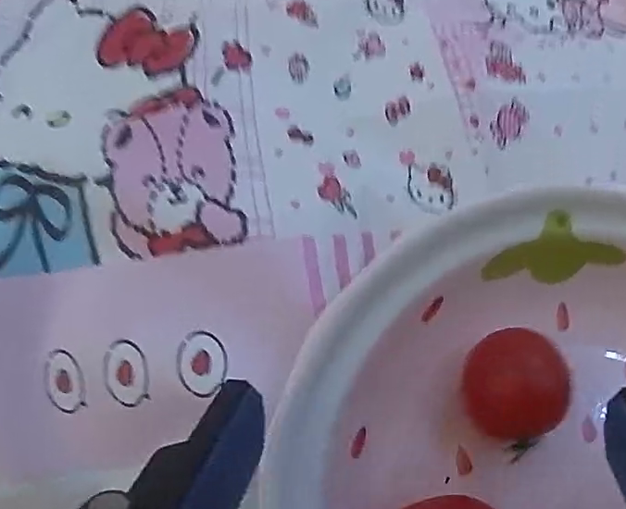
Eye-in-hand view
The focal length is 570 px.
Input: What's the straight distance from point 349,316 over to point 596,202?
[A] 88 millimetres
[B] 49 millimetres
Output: [A] 88 millimetres
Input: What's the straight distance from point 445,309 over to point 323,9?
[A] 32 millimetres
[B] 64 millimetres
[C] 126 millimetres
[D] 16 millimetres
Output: [C] 126 millimetres
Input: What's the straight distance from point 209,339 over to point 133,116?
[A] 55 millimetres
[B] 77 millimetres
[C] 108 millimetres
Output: [B] 77 millimetres
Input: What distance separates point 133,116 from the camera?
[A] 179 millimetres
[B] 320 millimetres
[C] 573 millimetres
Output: [A] 179 millimetres
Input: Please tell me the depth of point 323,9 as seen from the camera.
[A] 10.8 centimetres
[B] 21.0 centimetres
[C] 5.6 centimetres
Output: [B] 21.0 centimetres
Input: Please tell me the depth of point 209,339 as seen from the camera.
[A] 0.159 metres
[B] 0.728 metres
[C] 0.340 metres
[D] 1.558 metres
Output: [A] 0.159 metres
